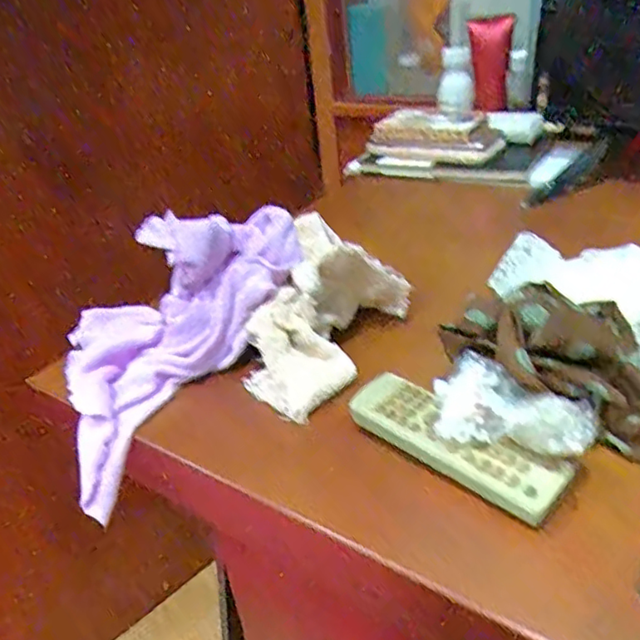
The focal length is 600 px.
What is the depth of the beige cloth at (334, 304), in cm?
40.4
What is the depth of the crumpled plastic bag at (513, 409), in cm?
31.3
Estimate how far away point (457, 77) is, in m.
0.819
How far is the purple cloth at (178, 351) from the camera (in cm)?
43.9
